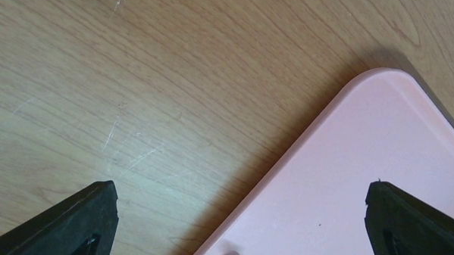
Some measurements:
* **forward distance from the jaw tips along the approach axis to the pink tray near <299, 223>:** 88 mm
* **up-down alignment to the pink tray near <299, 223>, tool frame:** Down 110 mm
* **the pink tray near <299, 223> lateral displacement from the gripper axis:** Right 43 mm
